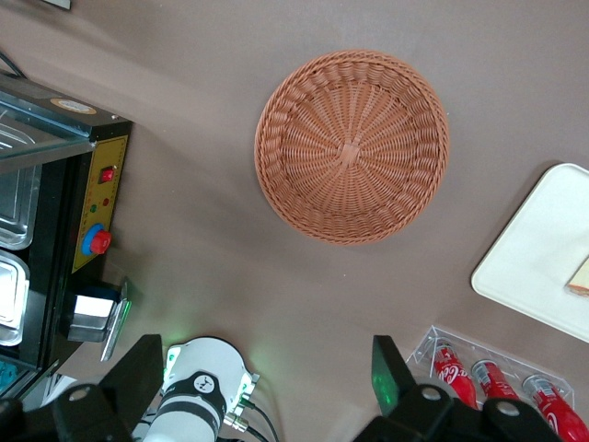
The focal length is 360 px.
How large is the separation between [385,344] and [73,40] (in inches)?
26.60

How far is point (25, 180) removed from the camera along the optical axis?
538 mm

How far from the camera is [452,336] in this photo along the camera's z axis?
2.313 ft

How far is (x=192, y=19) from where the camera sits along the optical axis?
1.790ft

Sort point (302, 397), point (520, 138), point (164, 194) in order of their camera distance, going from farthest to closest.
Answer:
point (302, 397) > point (164, 194) > point (520, 138)

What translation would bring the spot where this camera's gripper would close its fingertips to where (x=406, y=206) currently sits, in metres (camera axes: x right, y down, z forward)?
(0.190, -0.083, 0.417)

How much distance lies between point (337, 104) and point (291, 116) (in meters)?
0.075

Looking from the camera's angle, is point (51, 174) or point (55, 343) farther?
point (55, 343)

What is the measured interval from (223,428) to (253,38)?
82.2cm

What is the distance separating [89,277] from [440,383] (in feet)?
2.187

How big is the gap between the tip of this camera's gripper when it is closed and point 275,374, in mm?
665

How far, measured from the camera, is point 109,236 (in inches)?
24.58

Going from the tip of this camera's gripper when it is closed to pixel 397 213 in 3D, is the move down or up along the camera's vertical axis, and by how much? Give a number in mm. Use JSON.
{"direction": "up", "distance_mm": 73}

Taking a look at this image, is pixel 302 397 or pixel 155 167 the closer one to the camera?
pixel 155 167

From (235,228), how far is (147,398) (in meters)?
0.533

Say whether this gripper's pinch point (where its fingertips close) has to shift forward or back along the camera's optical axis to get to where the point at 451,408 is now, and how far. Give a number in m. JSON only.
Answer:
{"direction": "back", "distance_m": 0.065}

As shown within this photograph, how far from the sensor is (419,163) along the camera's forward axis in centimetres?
57.2

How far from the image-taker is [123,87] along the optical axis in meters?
0.587

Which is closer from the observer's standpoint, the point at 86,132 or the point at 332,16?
the point at 86,132

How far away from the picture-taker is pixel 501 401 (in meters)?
0.100

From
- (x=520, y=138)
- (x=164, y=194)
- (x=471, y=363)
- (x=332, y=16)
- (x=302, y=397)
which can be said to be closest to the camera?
(x=332, y=16)

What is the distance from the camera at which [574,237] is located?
618 mm

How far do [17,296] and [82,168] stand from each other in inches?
10.87

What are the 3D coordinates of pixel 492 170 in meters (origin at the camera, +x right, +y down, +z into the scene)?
(0.327, -0.092, 0.592)

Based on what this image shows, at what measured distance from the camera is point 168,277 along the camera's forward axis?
0.706 metres

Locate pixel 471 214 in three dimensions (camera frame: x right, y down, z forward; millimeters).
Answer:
(304, -20, 619)

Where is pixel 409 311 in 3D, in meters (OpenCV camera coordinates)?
(0.218, 0.167, 0.694)
